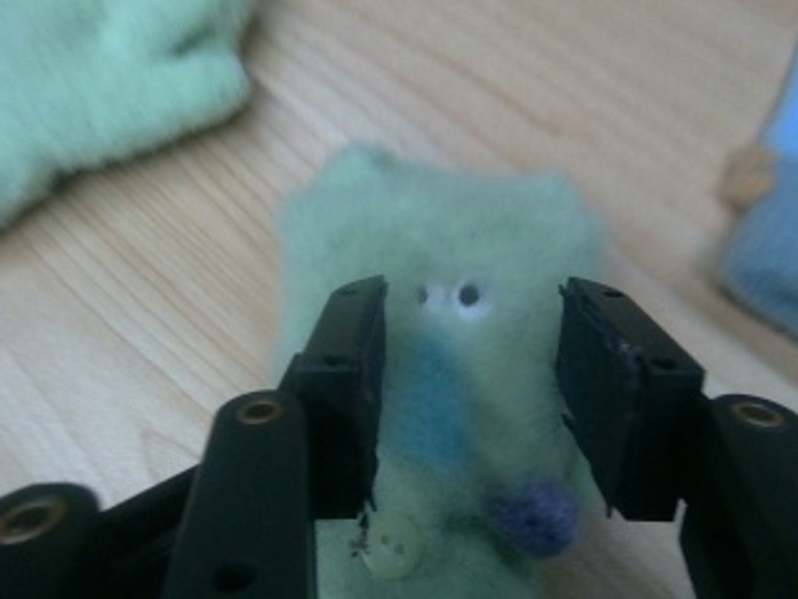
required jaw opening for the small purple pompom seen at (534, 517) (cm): 1.6
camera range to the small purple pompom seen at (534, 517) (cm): 10.2
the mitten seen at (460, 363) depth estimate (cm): 10.7
